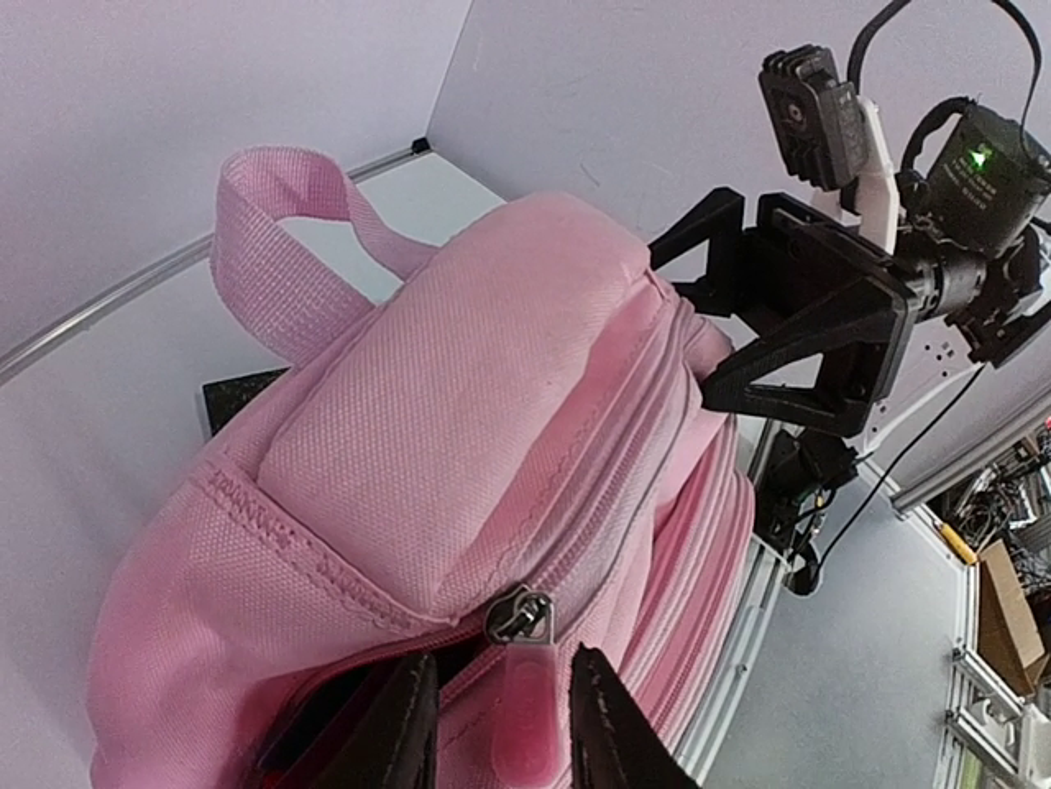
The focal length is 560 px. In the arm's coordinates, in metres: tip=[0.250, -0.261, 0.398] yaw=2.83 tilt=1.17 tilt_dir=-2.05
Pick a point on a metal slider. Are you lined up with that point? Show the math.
Metal slider: at (518, 615)
Where the gripper would land if lowered straight down: (510, 668)
Offset right in the image ≈ 0.002 m
Offset up in the image ≈ 0.011 m
Image right, in the arm's axes = (cos(yaw), sin(yaw)) = (cos(2.83), sin(2.83)) = (-0.952, 0.307)
Image up, in the arm's axes = (-sin(yaw), cos(yaw)) = (-0.307, -0.952)
Move = offset right · image right + offset up · image up = 0.002 · (-0.952, 0.307) + 0.011 · (-0.307, -0.952) = (-0.005, -0.010) m
New position = tip + move = (0.250, -0.261) + (-0.005, -0.010) = (0.245, -0.271) m
Length of the move = √((-0.005)² + (-0.010)²) = 0.011 m
Lined up (within 0.02 m)? 0.011 < 0.02, so yes
